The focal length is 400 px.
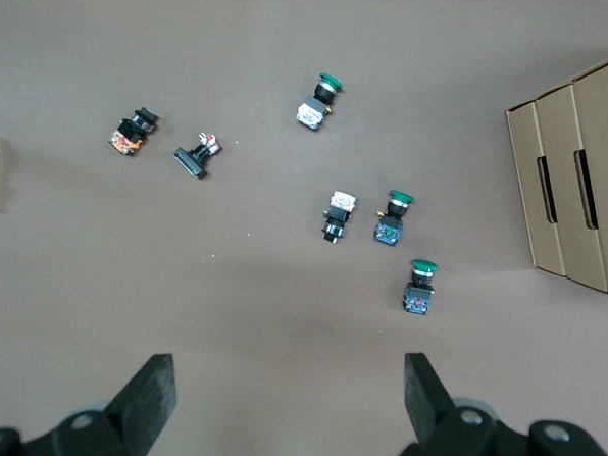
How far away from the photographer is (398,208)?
57.9 cm

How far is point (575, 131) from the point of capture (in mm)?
417

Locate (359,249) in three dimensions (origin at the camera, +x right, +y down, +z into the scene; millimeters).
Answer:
(87, 33, 613)

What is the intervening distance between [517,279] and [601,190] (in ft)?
0.748

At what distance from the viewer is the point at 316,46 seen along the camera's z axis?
593 millimetres

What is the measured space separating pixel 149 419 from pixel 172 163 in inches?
21.71

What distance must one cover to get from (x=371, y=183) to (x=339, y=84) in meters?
0.154

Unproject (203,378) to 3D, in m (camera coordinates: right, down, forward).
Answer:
(-0.166, 0.251, 0.660)

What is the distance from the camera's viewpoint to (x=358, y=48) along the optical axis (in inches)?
23.08

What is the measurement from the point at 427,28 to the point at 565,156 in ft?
0.906

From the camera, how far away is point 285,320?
636 mm

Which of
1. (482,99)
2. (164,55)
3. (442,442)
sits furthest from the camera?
(164,55)

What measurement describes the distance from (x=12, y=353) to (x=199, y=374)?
1.091 feet

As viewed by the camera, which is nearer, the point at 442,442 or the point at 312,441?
the point at 442,442

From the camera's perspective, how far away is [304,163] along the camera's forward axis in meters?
0.610

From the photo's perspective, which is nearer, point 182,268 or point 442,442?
point 442,442

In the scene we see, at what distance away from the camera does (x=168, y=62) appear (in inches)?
24.35

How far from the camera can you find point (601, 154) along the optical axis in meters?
0.384

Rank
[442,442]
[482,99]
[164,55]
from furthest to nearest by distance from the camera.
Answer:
[164,55], [482,99], [442,442]

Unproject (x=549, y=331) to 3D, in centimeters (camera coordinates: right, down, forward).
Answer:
(37.7, 15.9, 59.2)

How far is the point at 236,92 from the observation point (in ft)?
2.007

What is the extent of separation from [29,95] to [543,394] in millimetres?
949
